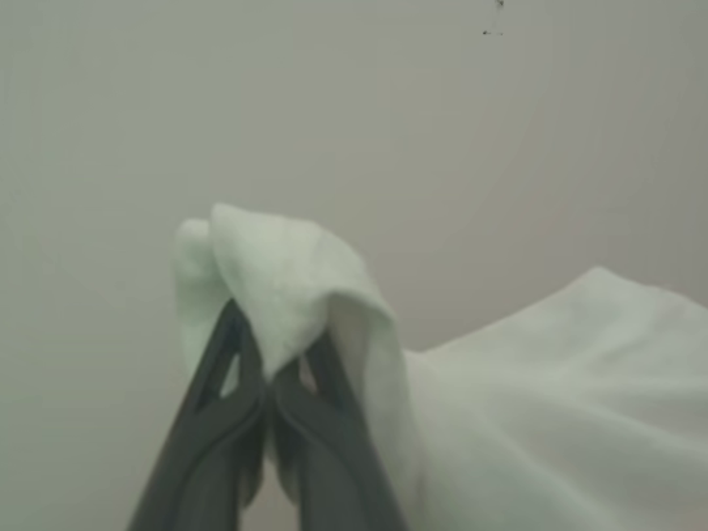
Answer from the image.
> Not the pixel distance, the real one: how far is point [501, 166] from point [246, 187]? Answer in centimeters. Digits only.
14.2
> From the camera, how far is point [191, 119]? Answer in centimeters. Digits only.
34.3
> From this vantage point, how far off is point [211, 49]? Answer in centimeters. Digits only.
34.1
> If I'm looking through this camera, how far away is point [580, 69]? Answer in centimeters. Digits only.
36.2
